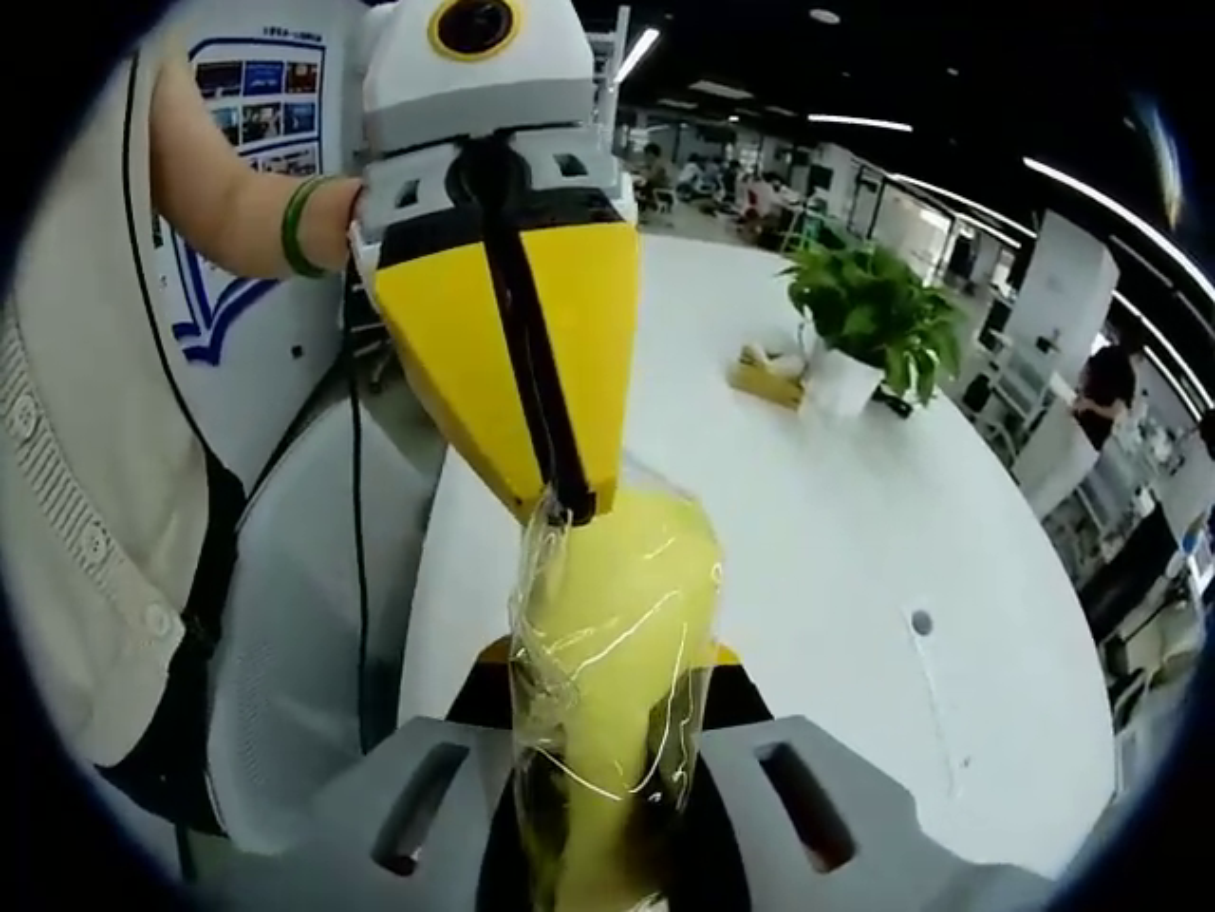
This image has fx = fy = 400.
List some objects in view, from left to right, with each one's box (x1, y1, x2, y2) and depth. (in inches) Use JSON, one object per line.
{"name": "yellow tissue box", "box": [729, 352, 805, 410], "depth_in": 26.3}
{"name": "green potted plant", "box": [782, 245, 961, 416], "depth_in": 19.7}

